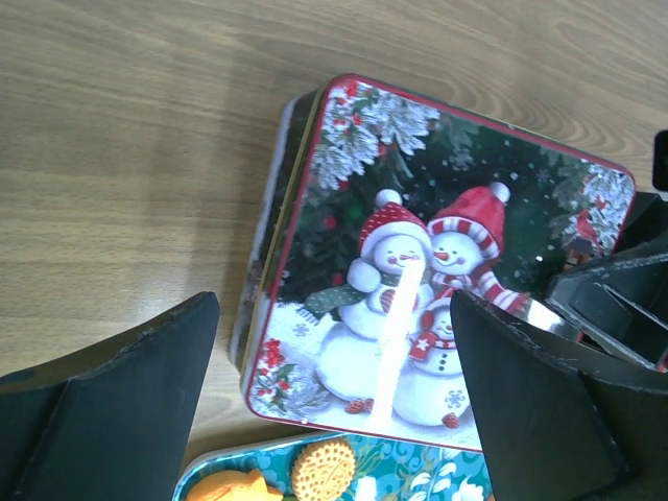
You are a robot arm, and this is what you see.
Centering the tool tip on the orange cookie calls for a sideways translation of 1 cm left.
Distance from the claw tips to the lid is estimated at 7 cm.
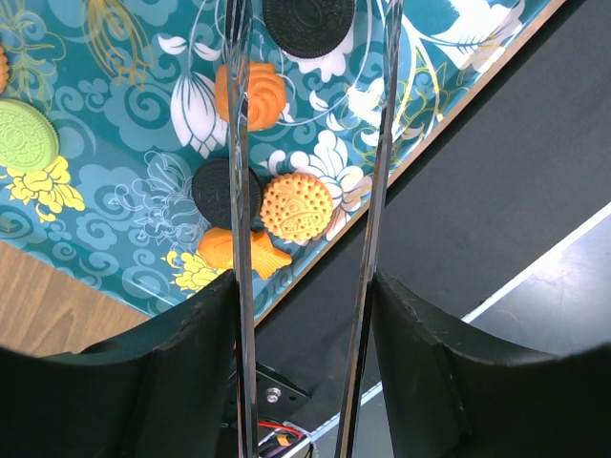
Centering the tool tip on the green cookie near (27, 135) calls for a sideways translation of 17 cm left.
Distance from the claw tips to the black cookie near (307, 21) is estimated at 13 cm.
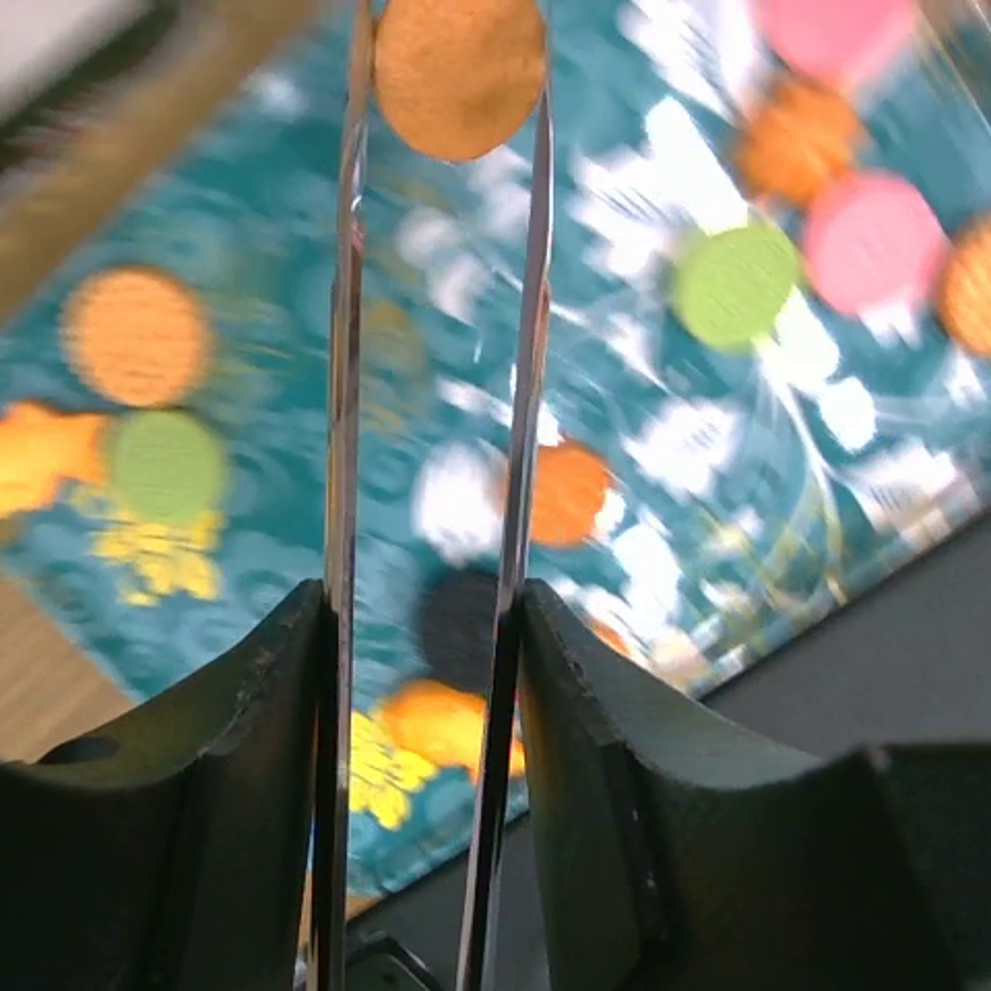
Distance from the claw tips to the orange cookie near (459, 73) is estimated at 12 cm.
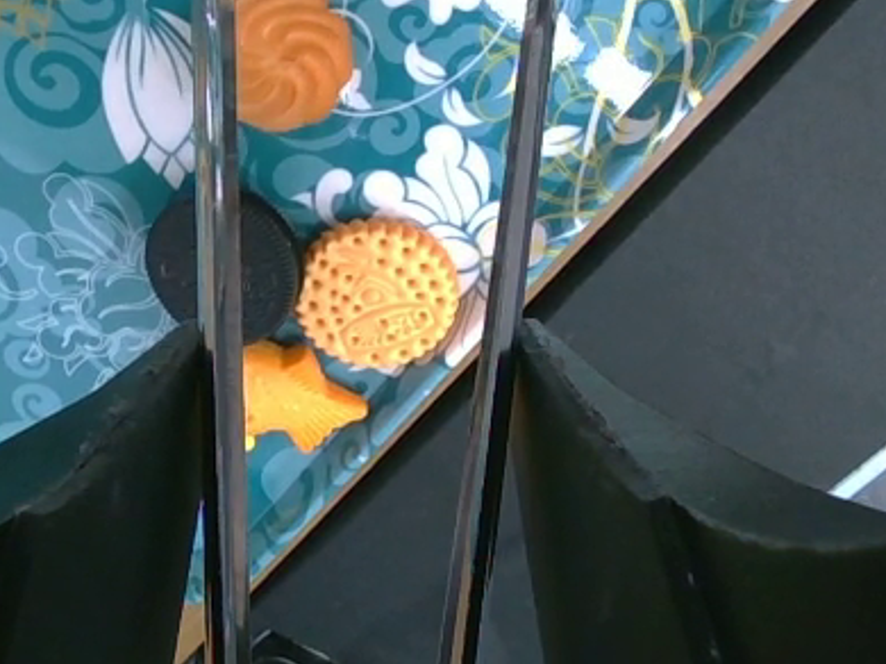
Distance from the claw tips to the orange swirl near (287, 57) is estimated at 10 cm.
